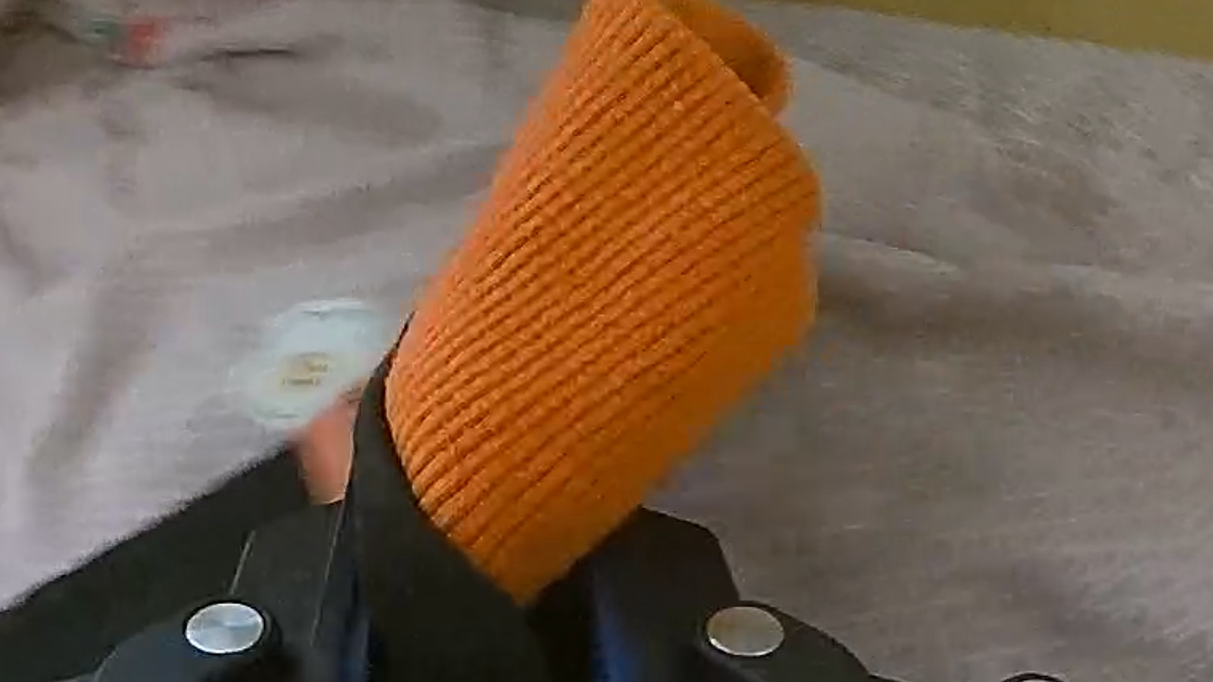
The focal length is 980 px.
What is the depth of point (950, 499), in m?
0.117
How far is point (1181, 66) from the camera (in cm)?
13.3
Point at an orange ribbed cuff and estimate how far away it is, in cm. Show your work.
Pixel: (627, 285)
Endpoints: (475, 223), (758, 380)
Span in the image = √((758 − 475)² + (380 − 223)²) = 324 px
Real span ≈ 3.1 cm
Distance = focal length × real span / span in the image = 980 × 3.1 / 324 = 9.4 cm
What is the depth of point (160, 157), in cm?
27.7
